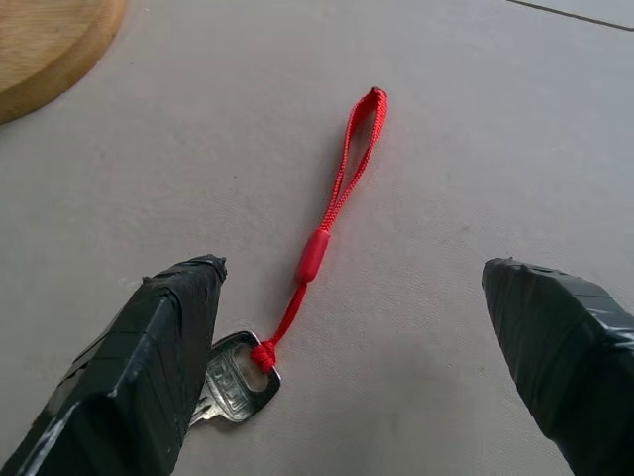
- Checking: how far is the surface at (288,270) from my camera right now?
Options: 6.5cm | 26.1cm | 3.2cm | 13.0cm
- 13.0cm
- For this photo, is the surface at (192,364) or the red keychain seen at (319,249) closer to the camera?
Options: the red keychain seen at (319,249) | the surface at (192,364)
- the surface at (192,364)
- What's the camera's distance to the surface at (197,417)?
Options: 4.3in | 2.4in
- 4.3in
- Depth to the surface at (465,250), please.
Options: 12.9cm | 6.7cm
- 12.9cm
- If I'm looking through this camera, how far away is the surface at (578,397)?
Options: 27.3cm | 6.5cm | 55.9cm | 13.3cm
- 6.5cm
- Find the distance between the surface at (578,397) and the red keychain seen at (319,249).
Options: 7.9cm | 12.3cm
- 7.9cm
